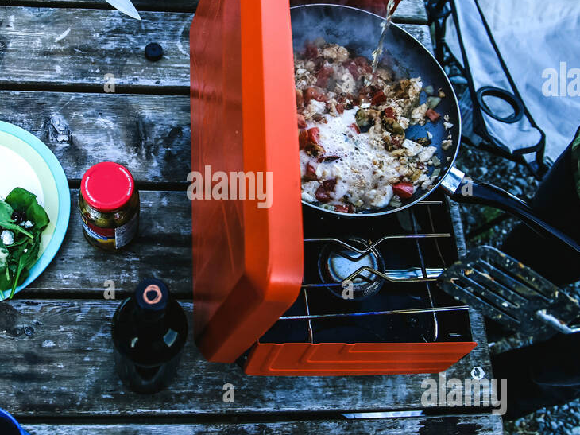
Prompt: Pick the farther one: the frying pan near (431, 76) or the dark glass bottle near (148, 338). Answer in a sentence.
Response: Of the frying pan near (431, 76) and the dark glass bottle near (148, 338), the one with the larger depth is the frying pan.

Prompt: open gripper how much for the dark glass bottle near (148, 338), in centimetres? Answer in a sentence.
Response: The width across the dark glass bottle near (148, 338) works out to 7.9cm.

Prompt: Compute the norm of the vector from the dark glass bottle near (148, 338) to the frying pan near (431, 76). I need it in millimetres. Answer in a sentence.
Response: From the dark glass bottle near (148, 338) to the frying pan near (431, 76) it is 478mm.

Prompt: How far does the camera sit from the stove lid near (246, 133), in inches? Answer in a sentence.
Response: The distance from the camera to the stove lid near (246, 133) is 24.6in.

